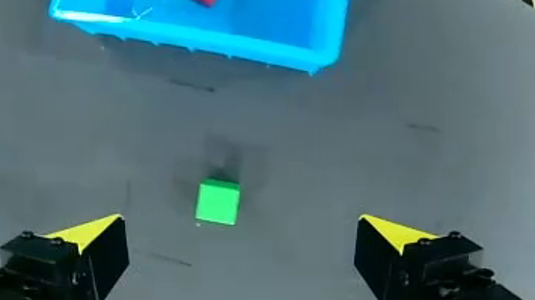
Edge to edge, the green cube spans 3.1 cm.
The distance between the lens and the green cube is 23.6 cm.
